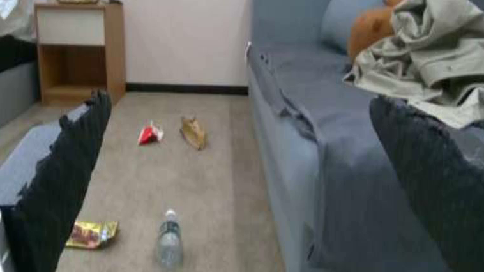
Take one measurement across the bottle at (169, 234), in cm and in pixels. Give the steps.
True size ≈ 15.3 cm
Opposite edges: (169, 210), (169, 269)
Size in the image = 269 - 210 = 59 px
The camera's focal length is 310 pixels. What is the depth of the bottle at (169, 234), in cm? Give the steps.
Depth = focal length · true size / size in the image = 310 · 15.3 / 59 = 80.4 cm
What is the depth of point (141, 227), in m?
0.92
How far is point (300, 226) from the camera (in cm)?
64.1
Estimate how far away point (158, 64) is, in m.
2.08
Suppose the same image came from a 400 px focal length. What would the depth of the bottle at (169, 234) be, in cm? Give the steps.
Depth = focal length · true size / size in the image = 400 · 15.3 / 59 = 103.7 cm
